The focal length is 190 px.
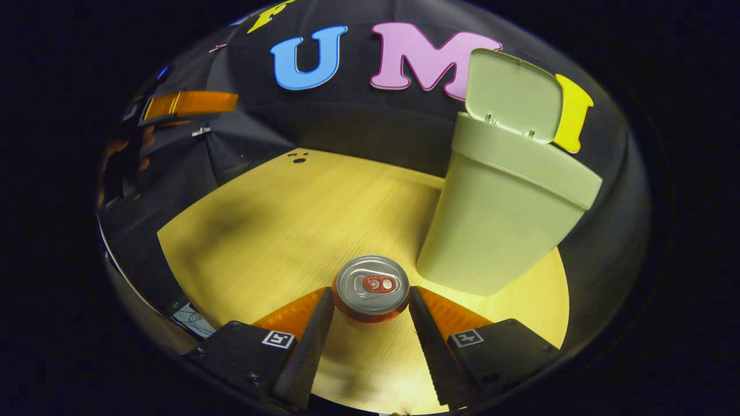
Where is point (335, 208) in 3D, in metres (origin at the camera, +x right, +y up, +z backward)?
(-0.084, 0.016, -0.448)

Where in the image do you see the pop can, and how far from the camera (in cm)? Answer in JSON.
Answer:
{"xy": [373, 286], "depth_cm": 11.5}

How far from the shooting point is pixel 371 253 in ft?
1.116

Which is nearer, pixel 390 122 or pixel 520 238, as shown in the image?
pixel 520 238

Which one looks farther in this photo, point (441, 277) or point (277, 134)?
point (277, 134)

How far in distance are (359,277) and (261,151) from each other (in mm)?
864

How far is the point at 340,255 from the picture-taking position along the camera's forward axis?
0.333 meters

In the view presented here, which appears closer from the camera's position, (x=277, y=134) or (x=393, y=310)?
(x=393, y=310)

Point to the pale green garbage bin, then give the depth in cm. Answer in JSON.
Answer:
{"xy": [497, 225], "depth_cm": 18.0}

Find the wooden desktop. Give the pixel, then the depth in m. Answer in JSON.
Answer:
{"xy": [277, 219], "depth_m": 0.399}

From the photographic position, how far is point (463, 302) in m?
0.255

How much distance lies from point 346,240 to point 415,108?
442mm

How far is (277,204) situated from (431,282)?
1.377 feet

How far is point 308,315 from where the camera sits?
0.093 meters

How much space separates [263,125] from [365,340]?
914mm

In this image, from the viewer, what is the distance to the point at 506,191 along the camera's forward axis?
0.496ft

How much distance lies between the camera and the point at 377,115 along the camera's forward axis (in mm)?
500

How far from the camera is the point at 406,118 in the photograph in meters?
0.473

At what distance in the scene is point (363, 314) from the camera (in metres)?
0.104

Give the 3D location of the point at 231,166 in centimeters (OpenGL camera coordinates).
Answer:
(-62.2, 24.4, -63.3)
